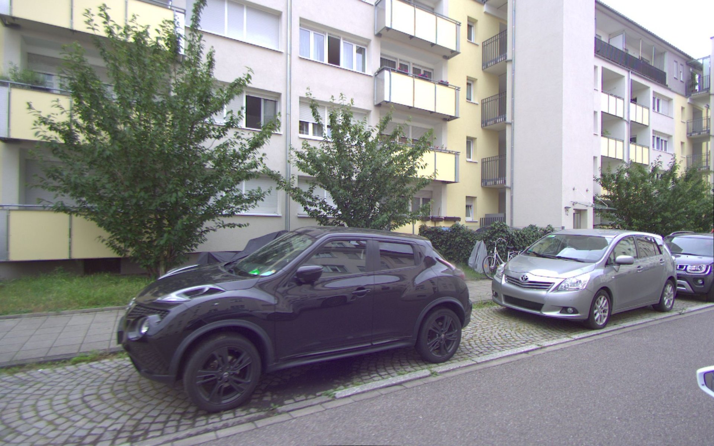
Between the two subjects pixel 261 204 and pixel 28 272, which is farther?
pixel 261 204

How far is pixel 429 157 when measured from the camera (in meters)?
15.3

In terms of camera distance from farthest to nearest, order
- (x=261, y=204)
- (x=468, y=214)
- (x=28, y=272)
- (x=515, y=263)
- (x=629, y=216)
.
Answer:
1. (x=629, y=216)
2. (x=468, y=214)
3. (x=261, y=204)
4. (x=28, y=272)
5. (x=515, y=263)

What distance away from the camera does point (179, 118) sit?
23.4ft

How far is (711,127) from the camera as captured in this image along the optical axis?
28.6 metres

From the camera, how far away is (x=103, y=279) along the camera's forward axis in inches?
282

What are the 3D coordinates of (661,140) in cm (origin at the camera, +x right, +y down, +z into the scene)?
(2414, -659, 2935)

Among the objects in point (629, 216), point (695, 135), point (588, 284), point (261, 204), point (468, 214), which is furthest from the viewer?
point (695, 135)

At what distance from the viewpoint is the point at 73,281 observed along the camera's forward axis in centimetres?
660

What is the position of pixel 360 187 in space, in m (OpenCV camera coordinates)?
(0.01, -1.05, 10.51)

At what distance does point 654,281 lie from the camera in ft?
24.2

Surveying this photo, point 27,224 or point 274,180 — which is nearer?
point 27,224

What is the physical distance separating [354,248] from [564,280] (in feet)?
13.0

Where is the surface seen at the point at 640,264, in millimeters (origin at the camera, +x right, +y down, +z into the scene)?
(5431, 727, 7094)

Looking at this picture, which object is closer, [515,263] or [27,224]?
[515,263]

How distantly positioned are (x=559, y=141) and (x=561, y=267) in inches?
405

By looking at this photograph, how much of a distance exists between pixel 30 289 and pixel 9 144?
5.29 m

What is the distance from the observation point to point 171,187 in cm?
740

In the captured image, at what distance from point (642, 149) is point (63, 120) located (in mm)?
33230

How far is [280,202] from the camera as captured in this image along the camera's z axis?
12.8m

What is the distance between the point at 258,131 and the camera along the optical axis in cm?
860

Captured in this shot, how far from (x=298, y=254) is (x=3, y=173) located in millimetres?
10022

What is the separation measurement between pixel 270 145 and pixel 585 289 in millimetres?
10169
